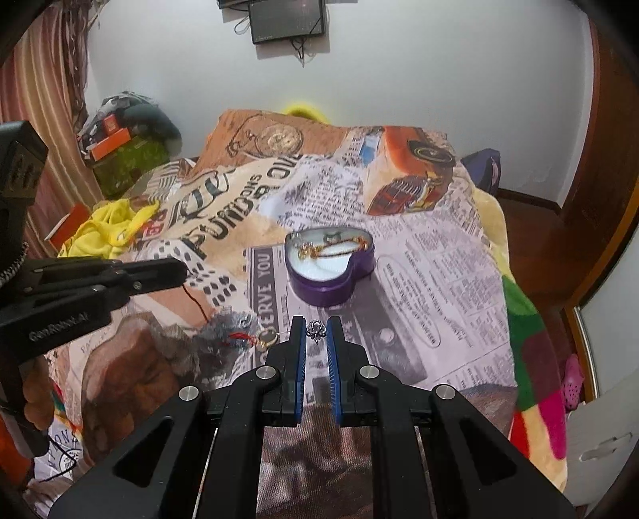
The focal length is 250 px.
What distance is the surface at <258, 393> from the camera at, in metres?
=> Approx. 0.068 m
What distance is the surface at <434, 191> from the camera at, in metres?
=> Approx. 0.407 m
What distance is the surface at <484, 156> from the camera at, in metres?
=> Approx. 1.037 m
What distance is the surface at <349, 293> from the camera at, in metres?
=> Approx. 0.240 m
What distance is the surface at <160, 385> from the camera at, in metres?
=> Approx. 0.156 m
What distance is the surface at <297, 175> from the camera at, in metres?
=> Approx. 0.382 m
